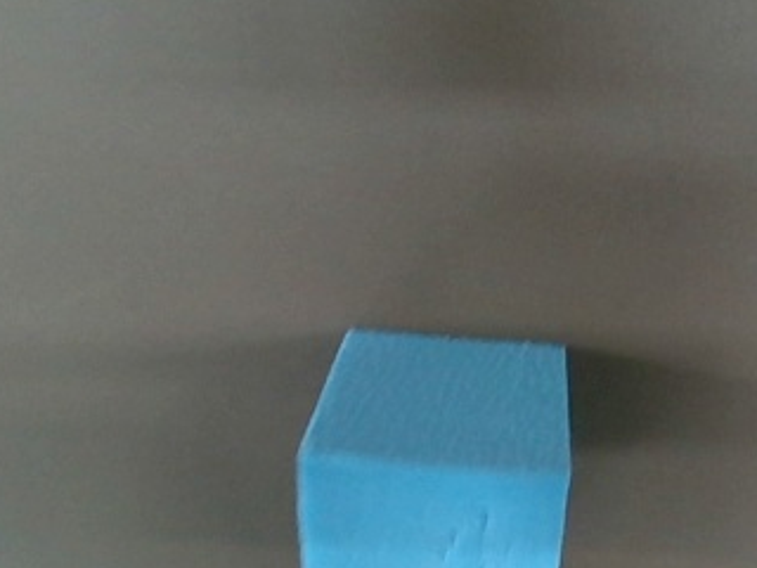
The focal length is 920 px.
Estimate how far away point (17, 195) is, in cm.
23.4
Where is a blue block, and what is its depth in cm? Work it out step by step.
Location: (436, 446)
Edge pixels: (298, 493), (565, 513)
Span in pixels = √((565 - 298)² + (513 - 493)²) = 268 px
Actual span ≈ 5.4 cm
Depth = focal length × actual span / span in pixels = 920 × 5.4 / 268 = 18.5 cm
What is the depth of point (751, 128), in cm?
22.0
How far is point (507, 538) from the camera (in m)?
0.188
